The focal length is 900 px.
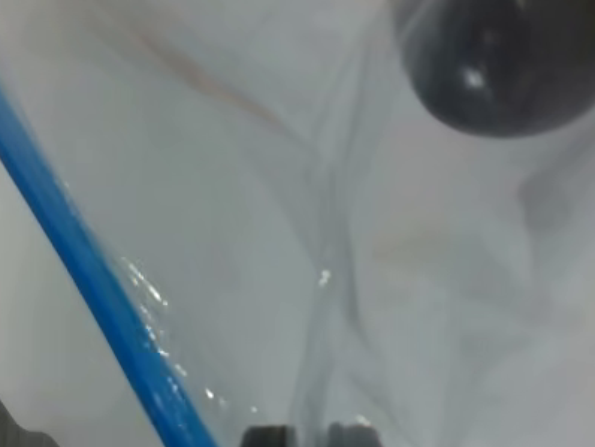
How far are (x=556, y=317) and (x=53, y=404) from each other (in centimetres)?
36.2

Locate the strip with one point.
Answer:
(42, 204)

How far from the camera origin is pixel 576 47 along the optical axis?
0.207m

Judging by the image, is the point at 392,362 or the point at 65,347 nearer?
the point at 392,362

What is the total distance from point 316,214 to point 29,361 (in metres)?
0.302

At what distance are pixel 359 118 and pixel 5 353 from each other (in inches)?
14.80

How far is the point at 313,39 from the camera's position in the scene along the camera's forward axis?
311mm

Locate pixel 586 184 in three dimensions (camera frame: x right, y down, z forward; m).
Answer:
(0.074, -0.010, 0.234)

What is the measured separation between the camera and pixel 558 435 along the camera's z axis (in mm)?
245

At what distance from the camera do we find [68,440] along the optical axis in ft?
1.682

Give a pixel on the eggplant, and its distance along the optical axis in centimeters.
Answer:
(520, 2), 20.8 centimeters

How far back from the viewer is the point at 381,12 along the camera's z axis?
0.925 ft

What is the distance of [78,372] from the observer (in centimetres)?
49.2

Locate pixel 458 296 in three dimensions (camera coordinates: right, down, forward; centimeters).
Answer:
(4.8, 2.2, 27.1)

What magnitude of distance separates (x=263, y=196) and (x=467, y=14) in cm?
13.6

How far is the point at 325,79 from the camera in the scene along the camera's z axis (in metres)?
0.308

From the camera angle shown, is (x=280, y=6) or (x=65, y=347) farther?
(x=65, y=347)

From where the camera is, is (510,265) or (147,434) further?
(147,434)

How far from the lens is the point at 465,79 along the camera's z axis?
0.727ft
